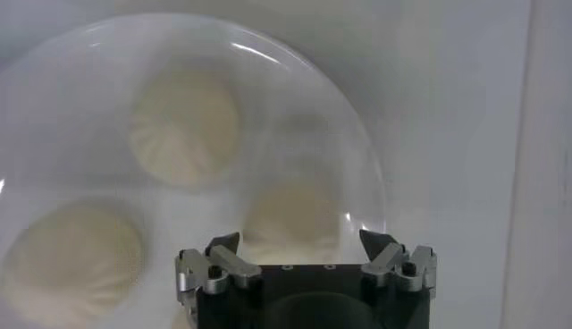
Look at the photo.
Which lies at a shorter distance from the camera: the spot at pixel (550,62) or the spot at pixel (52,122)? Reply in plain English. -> The closer one is the spot at pixel (52,122).
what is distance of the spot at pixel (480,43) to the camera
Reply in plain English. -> The depth is 11.2 in.
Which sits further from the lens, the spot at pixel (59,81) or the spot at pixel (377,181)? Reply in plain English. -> It would be the spot at pixel (377,181).
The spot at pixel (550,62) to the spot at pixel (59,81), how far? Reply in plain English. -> I get 17.3 in.
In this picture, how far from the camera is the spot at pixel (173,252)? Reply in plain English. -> Approximately 9.1 in.
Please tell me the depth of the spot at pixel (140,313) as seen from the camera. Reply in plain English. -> 9.0 in, roughly.
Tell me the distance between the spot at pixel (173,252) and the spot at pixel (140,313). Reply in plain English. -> ~2.1 in
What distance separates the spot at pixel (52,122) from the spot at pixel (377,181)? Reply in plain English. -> Approximately 9.7 in.
